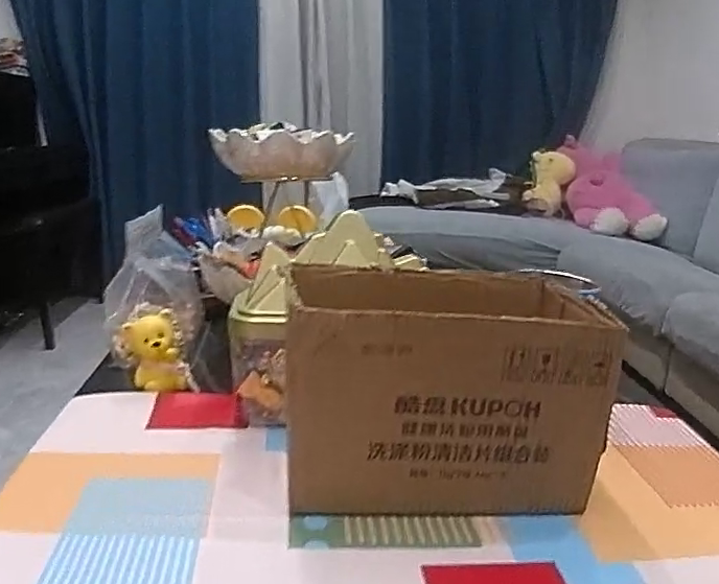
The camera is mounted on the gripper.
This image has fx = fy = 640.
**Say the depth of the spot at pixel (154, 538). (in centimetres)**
39.0cm

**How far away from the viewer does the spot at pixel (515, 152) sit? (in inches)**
118.4in

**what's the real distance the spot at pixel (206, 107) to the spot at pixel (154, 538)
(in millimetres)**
2605mm

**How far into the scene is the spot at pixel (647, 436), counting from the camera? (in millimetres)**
624mm

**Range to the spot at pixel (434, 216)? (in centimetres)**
232.0cm

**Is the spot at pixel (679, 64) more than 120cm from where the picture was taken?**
Yes

